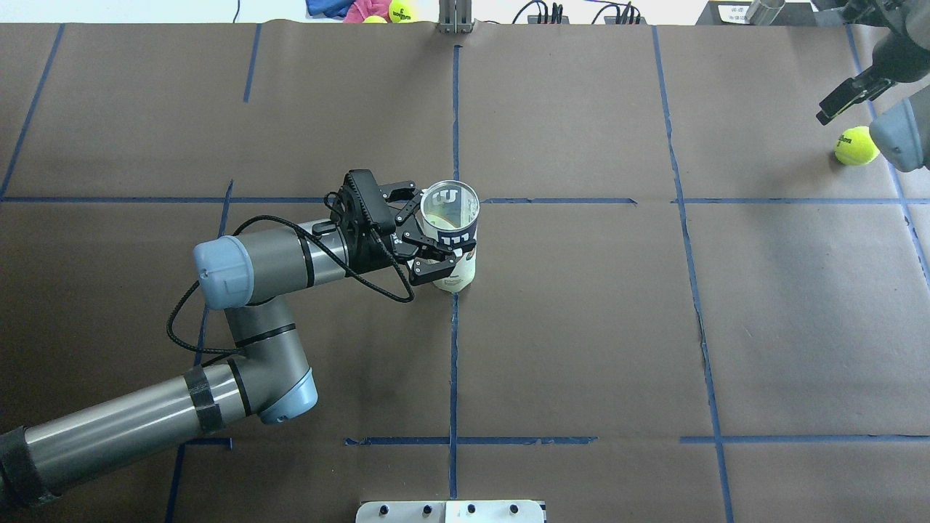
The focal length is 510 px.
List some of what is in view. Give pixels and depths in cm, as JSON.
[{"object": "clear tennis ball can", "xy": [450, 209], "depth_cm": 73.6}, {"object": "aluminium frame post", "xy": [455, 16], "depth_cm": 99.0}, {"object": "blue cloth", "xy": [336, 8], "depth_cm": 116.8}, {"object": "pink cloth", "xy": [360, 10], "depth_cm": 115.9}]
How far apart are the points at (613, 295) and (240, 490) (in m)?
0.640
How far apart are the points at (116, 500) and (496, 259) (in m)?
0.659
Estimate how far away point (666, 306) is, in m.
0.830
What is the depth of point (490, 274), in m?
0.853
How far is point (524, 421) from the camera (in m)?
0.765
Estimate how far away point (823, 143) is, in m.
0.942
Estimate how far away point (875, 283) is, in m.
0.852
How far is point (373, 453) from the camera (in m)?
0.749
